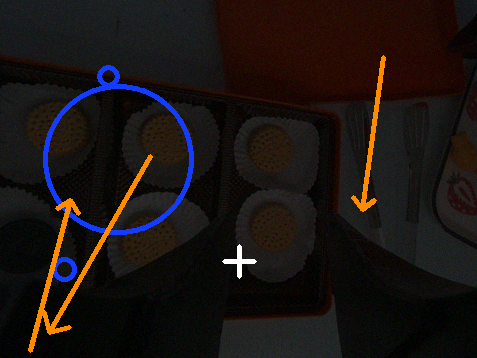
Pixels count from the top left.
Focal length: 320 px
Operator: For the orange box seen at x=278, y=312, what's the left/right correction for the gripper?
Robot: Roughly 0.002 m to the left.
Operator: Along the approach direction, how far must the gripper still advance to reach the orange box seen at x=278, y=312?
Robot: 0.017 m.
